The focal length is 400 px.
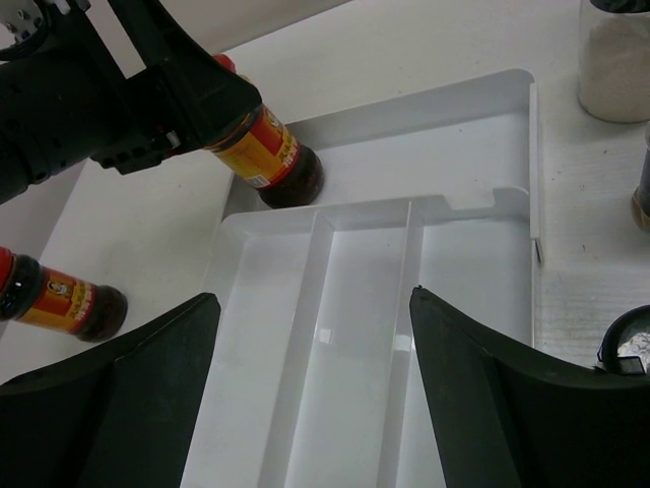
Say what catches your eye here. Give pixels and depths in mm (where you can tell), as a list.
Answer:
- white divided tray [477, 132]: 321 mm
- yellow label [266, 150]: 315 mm
- black lid [630, 346]

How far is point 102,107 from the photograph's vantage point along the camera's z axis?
0.716ft

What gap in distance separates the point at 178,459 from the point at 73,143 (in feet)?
0.594

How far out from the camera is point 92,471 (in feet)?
0.235

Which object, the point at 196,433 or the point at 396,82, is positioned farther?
the point at 396,82

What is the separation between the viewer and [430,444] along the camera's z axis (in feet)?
0.796

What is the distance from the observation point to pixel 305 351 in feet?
1.004

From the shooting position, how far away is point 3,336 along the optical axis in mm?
581

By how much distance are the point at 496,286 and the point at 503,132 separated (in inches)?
4.99

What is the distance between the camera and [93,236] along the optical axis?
568mm

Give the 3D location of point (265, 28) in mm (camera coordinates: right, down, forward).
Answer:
(-91, -324, 589)

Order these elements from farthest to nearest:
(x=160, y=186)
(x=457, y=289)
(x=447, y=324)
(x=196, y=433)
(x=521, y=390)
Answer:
1. (x=160, y=186)
2. (x=196, y=433)
3. (x=457, y=289)
4. (x=447, y=324)
5. (x=521, y=390)

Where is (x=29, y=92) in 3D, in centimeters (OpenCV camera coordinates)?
(-14.4, -7.5, 19.2)

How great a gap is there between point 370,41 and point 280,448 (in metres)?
0.412

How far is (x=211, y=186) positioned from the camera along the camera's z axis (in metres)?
0.475

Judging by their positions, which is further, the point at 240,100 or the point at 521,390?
the point at 240,100

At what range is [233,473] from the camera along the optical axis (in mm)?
301

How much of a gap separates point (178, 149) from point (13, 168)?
8.4 cm
